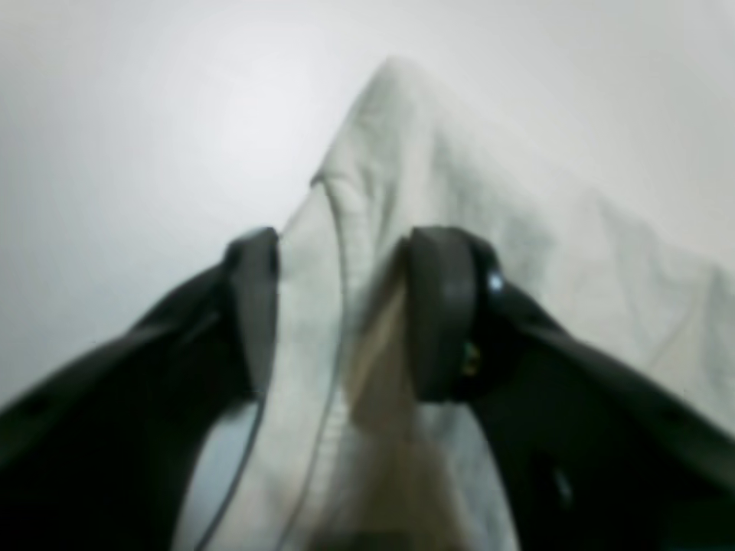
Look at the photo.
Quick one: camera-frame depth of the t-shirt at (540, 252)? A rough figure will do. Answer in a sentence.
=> I'd estimate 14 cm.
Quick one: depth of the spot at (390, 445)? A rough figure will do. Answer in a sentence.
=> I'd estimate 12 cm.
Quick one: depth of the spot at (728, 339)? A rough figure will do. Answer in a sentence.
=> I'd estimate 17 cm.
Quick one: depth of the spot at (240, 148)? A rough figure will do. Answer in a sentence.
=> I'd estimate 11 cm.
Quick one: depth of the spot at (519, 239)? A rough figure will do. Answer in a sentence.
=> I'd estimate 14 cm.
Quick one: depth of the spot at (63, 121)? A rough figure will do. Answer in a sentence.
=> I'd estimate 10 cm.
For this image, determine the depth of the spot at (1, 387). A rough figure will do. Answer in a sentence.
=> It's roughly 9 cm from the lens.
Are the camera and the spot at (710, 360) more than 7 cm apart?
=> Yes
